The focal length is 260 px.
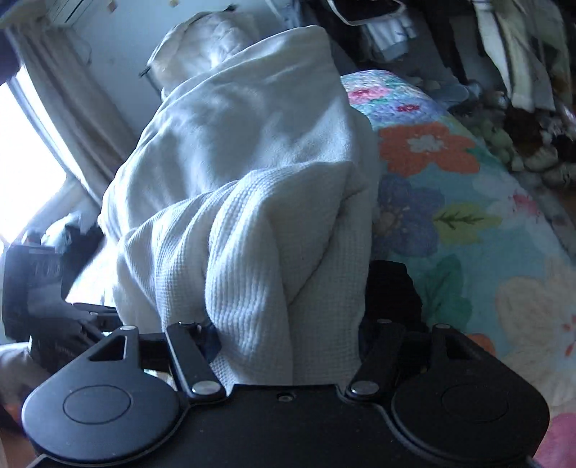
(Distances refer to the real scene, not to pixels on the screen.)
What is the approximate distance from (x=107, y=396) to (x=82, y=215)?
1.38 meters

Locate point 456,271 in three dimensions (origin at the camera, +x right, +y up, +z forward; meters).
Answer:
(0.152, -0.020, 0.201)

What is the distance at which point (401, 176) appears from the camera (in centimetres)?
31.2

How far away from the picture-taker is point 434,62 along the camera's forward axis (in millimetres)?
902

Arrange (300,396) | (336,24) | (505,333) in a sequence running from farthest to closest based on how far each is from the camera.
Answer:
1. (336,24)
2. (505,333)
3. (300,396)

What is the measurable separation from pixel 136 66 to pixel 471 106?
1.96 m

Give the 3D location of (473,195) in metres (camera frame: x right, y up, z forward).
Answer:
(0.213, 0.061, 0.243)

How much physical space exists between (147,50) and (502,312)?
199.6 cm

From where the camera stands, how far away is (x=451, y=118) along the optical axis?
1.183 feet

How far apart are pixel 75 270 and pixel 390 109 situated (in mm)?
1059

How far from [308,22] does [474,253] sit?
1108mm

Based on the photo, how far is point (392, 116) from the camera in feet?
1.42

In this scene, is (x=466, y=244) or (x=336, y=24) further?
(x=336, y=24)

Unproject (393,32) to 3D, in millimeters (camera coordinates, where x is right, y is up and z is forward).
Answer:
(468, 936, 798)

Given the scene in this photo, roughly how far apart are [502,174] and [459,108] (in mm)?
931

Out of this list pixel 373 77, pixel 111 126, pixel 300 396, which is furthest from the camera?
pixel 111 126

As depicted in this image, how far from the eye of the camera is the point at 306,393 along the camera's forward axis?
0.184ft

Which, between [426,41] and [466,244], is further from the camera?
[426,41]

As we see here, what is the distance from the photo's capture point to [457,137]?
1.045 ft

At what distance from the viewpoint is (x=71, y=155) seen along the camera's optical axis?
112.6 centimetres

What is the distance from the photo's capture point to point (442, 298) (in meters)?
0.19

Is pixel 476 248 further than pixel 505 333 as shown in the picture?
Yes

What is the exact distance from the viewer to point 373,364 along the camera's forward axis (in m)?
0.06
